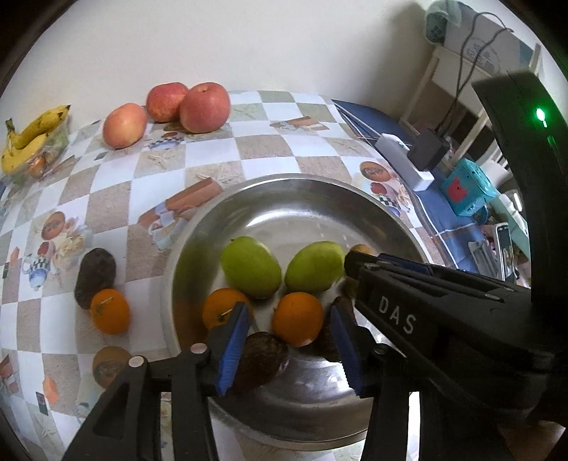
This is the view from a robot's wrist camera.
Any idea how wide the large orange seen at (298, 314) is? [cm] approx. 3.3 cm
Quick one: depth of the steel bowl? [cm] approx. 13.4 cm
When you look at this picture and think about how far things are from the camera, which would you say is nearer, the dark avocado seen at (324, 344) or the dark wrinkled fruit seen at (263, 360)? the dark wrinkled fruit
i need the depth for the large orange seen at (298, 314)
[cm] approx. 13.8 cm
